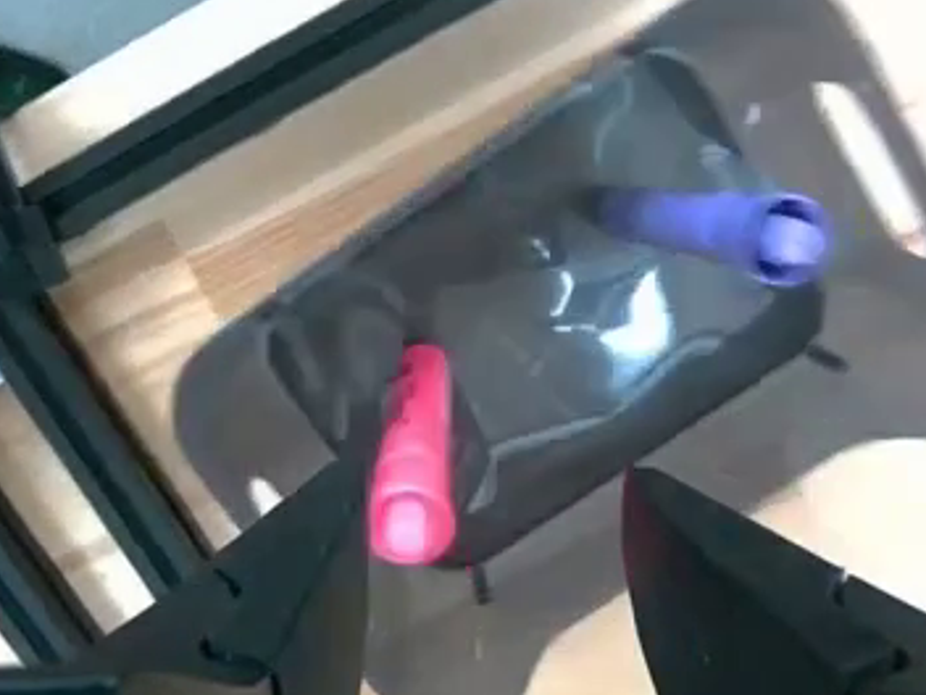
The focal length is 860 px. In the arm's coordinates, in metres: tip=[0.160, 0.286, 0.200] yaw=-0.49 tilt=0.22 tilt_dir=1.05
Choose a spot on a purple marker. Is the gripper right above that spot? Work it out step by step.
Purple marker: at (758, 230)
Where the gripper would land: (458, 337)
Gap right in the image ≈ 0.057 m
Gap up in the image ≈ 0.035 m
Image right, in the arm's axes = (cos(yaw), sin(yaw)) = (cos(-0.49), sin(-0.49)) = (0.882, -0.471)
Image up, in the arm's axes = (-sin(yaw), cos(yaw)) = (0.471, 0.882)
Move = gap right * image right + gap up * image up = 0.057 * (0.882, -0.471) + 0.035 * (0.471, 0.882) = (0.067, 0.004) m
Goal = tip + move = (0.160, 0.286) + (0.067, 0.004) = (0.227, 0.290) m
Distance to move = sqrt(0.067^2 + 0.004^2) = 0.067 m
Lined up (within 0.02 m)? 0.067 >= 0.02, so no
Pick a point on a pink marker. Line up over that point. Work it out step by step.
Pink marker: at (414, 519)
Where the gripper would land: (458, 337)
Gap right in the image ≈ -0.013 m
Gap up in the image ≈ -0.026 m
Image right, in the arm's axes = (cos(yaw), sin(yaw)) = (cos(-0.49), sin(-0.49)) = (0.882, -0.471)
Image up, in the arm's axes = (-sin(yaw), cos(yaw)) = (0.471, 0.882)
Move = gap right * image right + gap up * image up = -0.013 * (0.882, -0.471) + (-0.026) * (0.471, 0.882) = (-0.024, -0.017) m
Goal = tip + move = (0.160, 0.286) + (-0.024, -0.017) = (0.136, 0.269) m
Distance to move = sqrt((-0.024)^2 + (-0.017)^2) = 0.029 m
Already lined up (within 0.02 m)? 0.029 >= 0.02, so no
